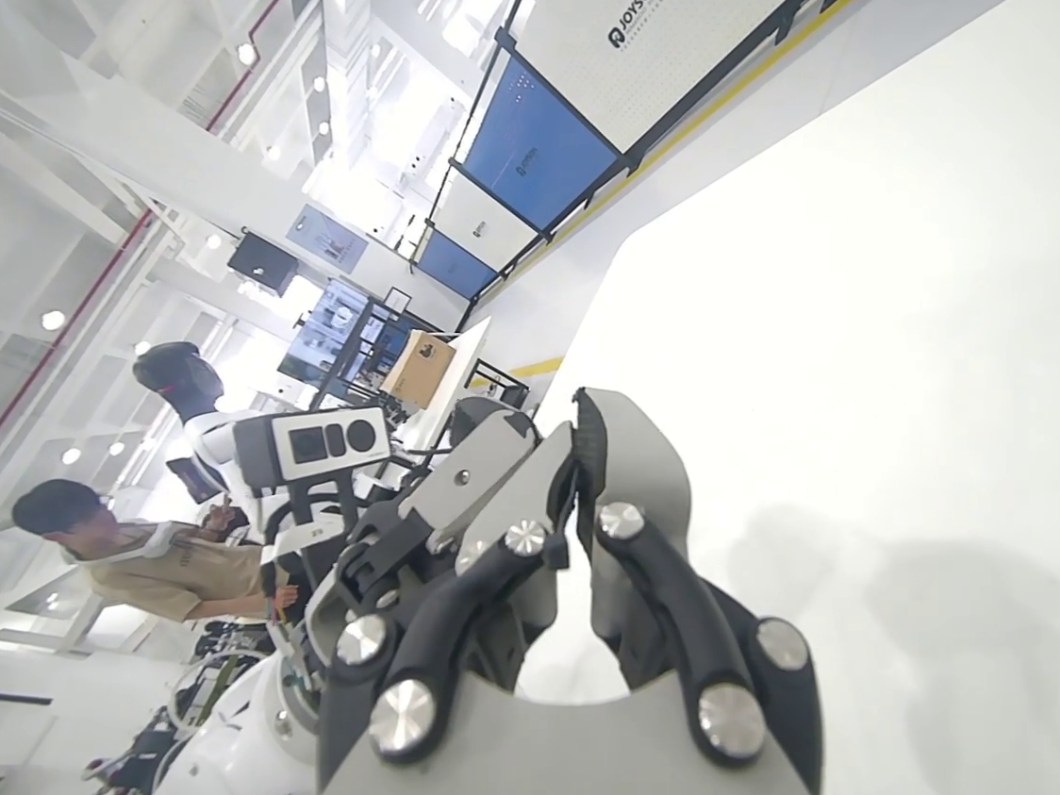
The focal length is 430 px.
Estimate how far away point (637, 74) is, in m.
2.308
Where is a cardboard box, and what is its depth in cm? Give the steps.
Location: (414, 378)
Opposite edges: (401, 400), (437, 338)
Apparent span = sqrt((437 - 401)**2 + (400 - 338)**2) = 72 px
Physical span ~ 28.3 cm
Depth = focal length * physical span / apparent span = 430 * 28.3 / 72 = 169.0 cm
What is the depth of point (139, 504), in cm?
471.3
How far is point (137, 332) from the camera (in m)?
4.710
